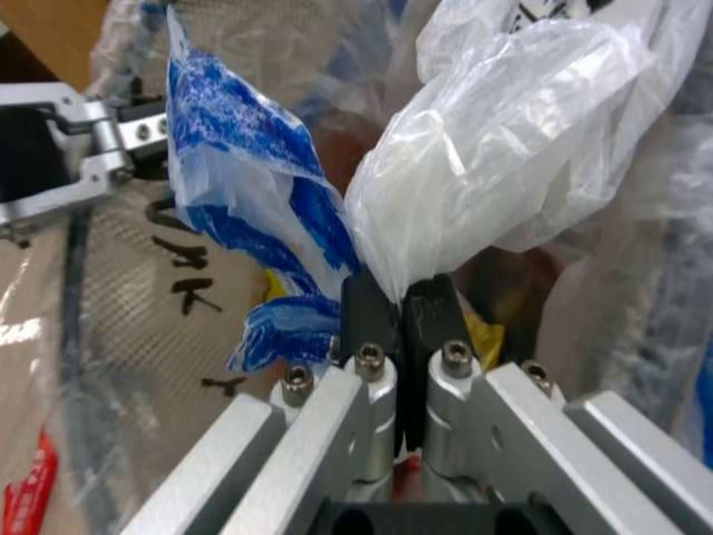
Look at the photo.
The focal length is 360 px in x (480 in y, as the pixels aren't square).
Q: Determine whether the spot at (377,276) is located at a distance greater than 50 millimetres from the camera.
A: Yes
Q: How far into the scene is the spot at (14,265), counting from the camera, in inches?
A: 37.0 inches
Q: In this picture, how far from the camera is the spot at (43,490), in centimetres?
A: 66.9 centimetres
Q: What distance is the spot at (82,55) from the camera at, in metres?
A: 0.978 metres
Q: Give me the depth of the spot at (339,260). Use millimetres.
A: 130 millimetres
